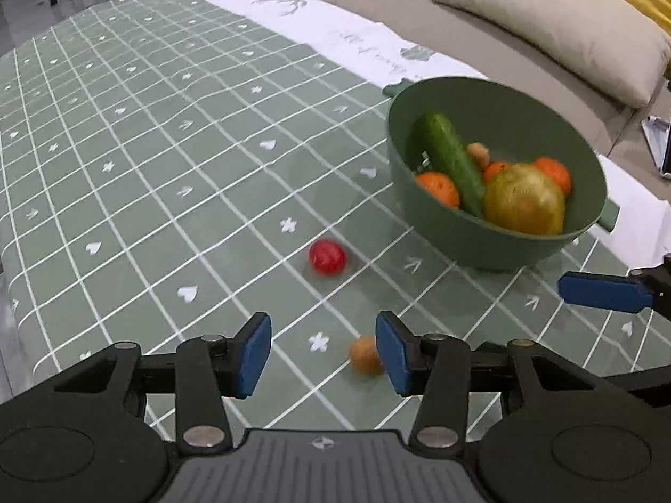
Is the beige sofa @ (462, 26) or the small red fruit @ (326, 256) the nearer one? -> the small red fruit
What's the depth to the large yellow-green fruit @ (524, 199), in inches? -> 9.7 inches
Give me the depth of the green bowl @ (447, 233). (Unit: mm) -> 269 millimetres
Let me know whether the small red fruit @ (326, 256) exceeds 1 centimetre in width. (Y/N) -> Y
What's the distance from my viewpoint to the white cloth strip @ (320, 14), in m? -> 0.620 metres
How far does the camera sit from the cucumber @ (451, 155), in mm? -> 327 millimetres
